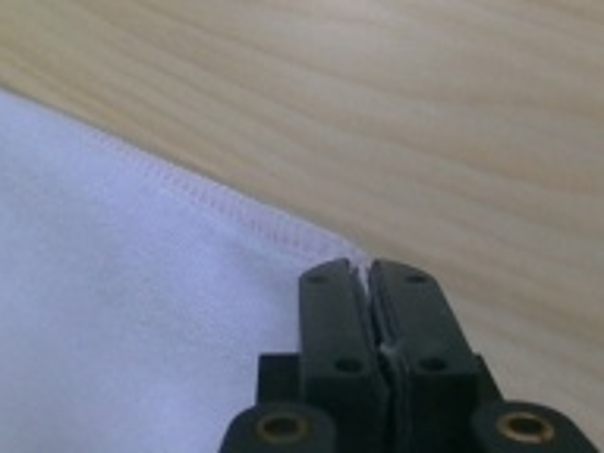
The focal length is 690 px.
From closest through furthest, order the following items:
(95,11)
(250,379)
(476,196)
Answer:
(250,379) → (476,196) → (95,11)

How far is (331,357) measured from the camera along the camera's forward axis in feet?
0.26

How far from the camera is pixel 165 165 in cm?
16.4

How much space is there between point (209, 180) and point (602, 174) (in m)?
0.09

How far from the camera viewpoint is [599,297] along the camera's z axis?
0.13m

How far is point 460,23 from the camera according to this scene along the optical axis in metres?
0.18

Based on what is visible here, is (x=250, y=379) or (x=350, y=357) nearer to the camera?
(x=350, y=357)

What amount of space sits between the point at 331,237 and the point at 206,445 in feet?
0.18

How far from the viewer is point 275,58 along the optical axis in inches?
7.29

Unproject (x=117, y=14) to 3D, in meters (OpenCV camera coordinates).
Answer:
(-0.054, -0.062, 0.204)

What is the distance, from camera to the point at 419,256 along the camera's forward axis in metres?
0.14

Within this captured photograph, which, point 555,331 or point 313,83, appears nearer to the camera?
point 555,331

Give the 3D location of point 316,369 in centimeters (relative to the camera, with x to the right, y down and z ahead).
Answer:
(0.2, 1.6, 7.7)

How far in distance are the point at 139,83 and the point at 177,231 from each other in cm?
6.1

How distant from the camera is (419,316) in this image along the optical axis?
0.09 metres

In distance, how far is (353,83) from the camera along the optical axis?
0.18m

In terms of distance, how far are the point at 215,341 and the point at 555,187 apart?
0.268 ft

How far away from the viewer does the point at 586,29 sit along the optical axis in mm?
176

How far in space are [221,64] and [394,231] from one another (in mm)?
71

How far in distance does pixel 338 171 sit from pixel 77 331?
68mm

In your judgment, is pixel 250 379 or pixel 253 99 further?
pixel 253 99

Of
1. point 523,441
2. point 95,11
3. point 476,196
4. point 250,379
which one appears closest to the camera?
point 523,441

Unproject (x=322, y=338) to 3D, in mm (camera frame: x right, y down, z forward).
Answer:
(3, 14, 84)
